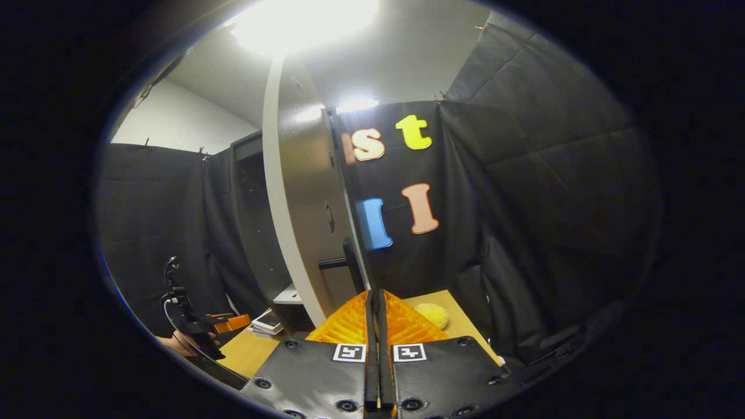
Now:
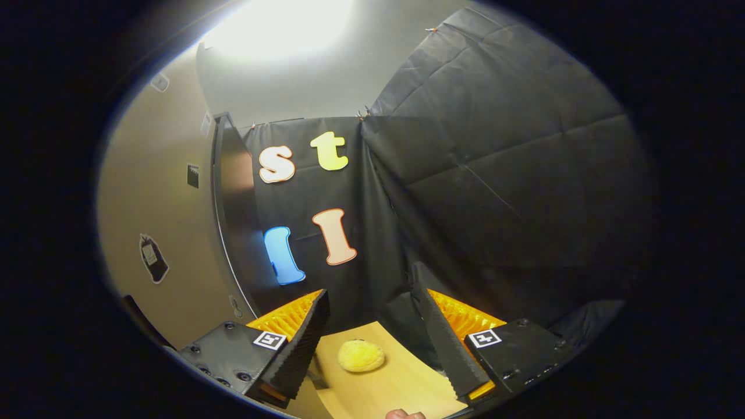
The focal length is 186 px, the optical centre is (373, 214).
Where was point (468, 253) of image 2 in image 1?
[532, 232]
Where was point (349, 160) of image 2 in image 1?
[432, 141]
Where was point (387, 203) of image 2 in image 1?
[468, 181]
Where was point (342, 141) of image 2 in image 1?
[424, 123]
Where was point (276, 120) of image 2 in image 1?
[362, 104]
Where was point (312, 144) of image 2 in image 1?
[397, 126]
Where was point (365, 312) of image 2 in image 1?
[438, 280]
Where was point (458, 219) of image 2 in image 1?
[527, 200]
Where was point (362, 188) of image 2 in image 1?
[445, 166]
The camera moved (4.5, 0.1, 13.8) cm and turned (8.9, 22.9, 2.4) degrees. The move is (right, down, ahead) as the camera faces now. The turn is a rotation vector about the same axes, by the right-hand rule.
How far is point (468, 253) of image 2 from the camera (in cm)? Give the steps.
Match in image 1: (532, 232)
Lens distortion: too large to triangulate
Depth ≈ 58.4 cm
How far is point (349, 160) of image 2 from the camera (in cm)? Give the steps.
Match in image 1: (432, 141)
Lens distortion: too large to triangulate
Depth ≈ 104.1 cm
